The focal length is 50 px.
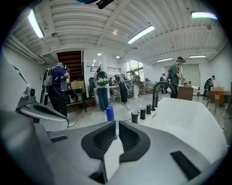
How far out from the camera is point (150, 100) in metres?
2.427

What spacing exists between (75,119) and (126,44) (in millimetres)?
3824

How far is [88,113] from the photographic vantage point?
5.683 feet

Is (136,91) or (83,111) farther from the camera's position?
(136,91)

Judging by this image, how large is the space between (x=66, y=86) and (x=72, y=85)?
33.5cm

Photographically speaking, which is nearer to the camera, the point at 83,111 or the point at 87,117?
the point at 87,117

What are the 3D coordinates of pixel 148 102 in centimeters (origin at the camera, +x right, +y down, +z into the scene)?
(136.1, 38.3, 224.1)

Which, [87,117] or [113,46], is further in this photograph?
[113,46]

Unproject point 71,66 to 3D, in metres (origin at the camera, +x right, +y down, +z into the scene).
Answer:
(-2.724, -1.605, 2.533)

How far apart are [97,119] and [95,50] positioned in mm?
2952

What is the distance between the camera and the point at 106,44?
7.074ft

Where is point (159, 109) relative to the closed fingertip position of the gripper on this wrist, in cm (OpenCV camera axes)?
(49.4, 12.8, 41.7)

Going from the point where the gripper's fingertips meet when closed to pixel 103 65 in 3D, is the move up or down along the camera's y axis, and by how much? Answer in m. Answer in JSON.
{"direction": "up", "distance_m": 1.386}

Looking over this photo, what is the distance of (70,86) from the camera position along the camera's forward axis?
5.716ft

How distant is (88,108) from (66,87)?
1304 mm

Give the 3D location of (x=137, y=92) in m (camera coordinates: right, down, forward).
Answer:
(1.169, -0.064, 3.010)

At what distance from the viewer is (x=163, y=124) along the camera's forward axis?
12.10 inches

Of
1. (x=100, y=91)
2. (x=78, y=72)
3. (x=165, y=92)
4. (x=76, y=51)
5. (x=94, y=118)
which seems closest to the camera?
(x=94, y=118)

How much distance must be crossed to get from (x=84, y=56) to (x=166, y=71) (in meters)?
6.122

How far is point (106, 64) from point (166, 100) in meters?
2.684

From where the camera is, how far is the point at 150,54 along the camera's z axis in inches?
119.74

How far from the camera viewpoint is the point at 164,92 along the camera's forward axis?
11.562ft

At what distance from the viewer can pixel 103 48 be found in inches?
89.46

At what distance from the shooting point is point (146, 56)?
134.00 inches

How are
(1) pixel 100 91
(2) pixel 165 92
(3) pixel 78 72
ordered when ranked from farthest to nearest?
1. (2) pixel 165 92
2. (3) pixel 78 72
3. (1) pixel 100 91

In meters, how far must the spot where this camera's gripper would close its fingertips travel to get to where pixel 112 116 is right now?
0.121

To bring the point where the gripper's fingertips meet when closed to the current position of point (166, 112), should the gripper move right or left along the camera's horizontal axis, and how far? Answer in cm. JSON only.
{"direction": "right", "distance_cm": 51.9}
